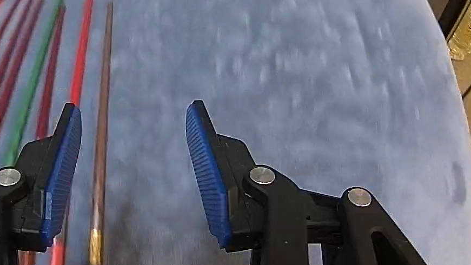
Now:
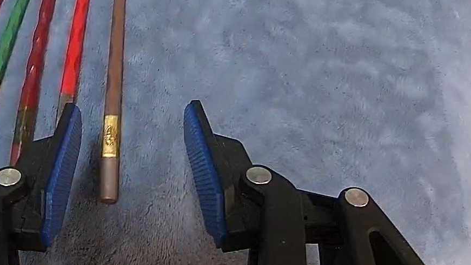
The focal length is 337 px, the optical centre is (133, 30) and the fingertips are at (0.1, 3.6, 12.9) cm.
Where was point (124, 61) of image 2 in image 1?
[106, 186]
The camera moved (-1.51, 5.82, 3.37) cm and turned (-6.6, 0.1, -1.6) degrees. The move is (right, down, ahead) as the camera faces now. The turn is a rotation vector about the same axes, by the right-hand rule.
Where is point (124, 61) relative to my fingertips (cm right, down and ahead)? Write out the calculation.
In image 1: (106, 186)
Lens distortion: too large to triangulate
Depth by eye ≈ 17.0 cm
Right of the camera = (x - centre x) * depth / focal length = (124 - 133) * 17.0 / 337 = -0.5 cm
Down from the camera = (y - centre y) * depth / focal length = (61 - 30) * 17.0 / 337 = 1.6 cm
Offset = (right, down, depth) - fingertips = (-0.5, 1.6, 17.0) - (0.1, 3.6, 12.9) = (-0.6, -2.0, 4.1) cm
Would closing now pinch that exact spot? no
